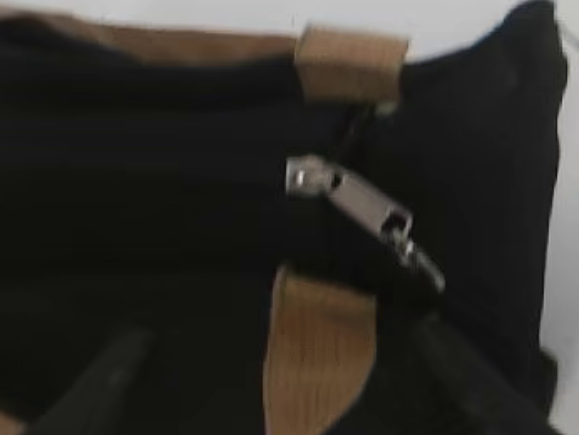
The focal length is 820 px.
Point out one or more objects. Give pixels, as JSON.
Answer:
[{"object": "zipper", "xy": [362, 208]}]

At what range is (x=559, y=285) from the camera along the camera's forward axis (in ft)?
1.075

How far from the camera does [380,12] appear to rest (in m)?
0.395

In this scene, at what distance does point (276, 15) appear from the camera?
1.325 ft

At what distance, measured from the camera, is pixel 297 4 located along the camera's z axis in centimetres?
40.5

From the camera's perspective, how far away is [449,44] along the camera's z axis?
0.384 meters

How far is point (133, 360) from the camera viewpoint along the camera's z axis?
4.17 inches

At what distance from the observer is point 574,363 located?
1.039 feet

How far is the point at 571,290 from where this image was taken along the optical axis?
32.5 centimetres

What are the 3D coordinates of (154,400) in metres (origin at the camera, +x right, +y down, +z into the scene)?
(-0.019, 0.026, 0.115)
